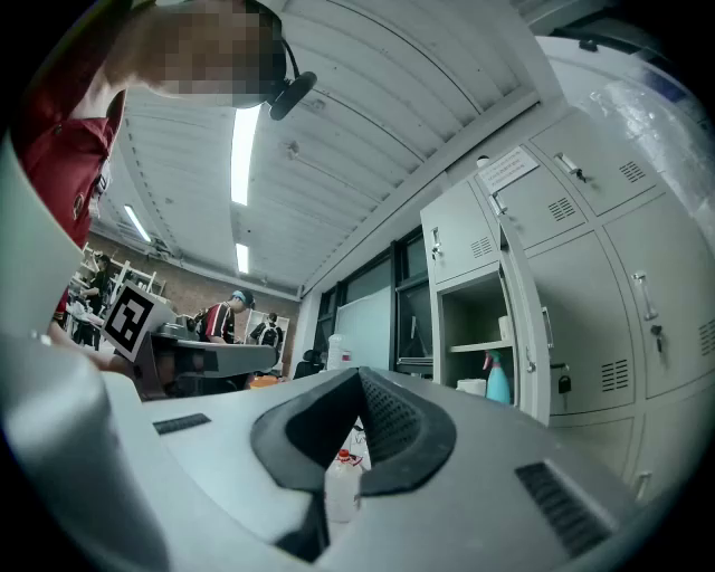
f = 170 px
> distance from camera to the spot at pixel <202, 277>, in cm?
382.7
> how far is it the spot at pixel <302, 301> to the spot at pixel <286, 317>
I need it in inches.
26.2
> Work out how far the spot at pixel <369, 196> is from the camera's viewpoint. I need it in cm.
199.6
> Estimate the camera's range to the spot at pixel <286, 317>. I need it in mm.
4605
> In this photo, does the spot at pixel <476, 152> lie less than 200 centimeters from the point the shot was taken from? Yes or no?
yes
